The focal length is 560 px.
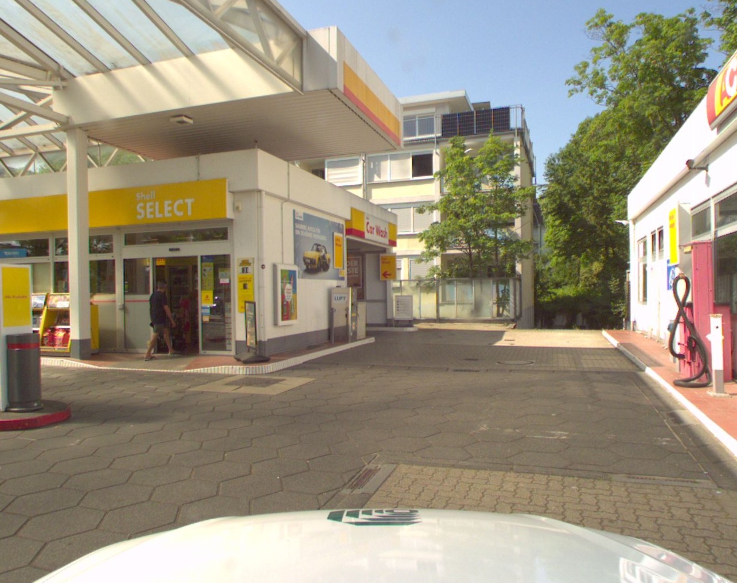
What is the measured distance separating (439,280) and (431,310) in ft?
11.3

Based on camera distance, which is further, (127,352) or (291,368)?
(127,352)

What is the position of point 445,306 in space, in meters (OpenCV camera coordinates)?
(3.95, 0.77, 28.67)

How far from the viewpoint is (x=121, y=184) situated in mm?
12296

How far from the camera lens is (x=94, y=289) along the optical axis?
12.9 metres

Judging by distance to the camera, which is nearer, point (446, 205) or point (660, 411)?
point (660, 411)

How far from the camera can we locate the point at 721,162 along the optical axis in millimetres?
8671

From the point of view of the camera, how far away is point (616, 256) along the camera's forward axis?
120ft

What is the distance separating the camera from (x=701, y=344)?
7943 millimetres

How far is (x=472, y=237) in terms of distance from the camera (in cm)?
2462

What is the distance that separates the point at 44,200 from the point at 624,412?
12.8m

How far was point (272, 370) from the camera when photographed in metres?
10.4

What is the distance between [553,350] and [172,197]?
9.53 meters

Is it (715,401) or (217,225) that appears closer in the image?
(715,401)

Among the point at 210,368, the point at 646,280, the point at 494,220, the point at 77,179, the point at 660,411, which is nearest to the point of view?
the point at 660,411

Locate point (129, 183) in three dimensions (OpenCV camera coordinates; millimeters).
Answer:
(-5264, -2325, 12234)

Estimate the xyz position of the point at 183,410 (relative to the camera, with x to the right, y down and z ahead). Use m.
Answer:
(-2.38, 1.51, 7.11)

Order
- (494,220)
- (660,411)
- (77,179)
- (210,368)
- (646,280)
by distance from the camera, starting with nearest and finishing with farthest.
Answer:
(660,411), (210,368), (77,179), (646,280), (494,220)

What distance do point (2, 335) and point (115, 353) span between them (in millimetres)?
6201

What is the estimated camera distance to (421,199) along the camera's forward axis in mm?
28993

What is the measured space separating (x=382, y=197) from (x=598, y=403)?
77.8 ft

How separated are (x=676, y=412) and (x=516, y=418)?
1.83 m

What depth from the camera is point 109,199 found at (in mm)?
12288
